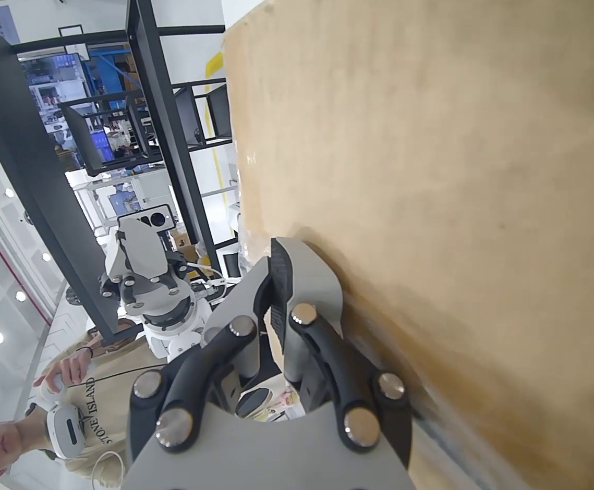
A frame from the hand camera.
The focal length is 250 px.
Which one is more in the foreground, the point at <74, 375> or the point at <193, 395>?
The point at <193, 395>, it seems.

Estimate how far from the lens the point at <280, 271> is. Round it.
11 centimetres from the camera.

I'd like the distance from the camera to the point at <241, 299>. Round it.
The camera is 10 centimetres from the point at <241, 299>.

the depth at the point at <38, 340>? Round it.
About 339 centimetres from the camera.

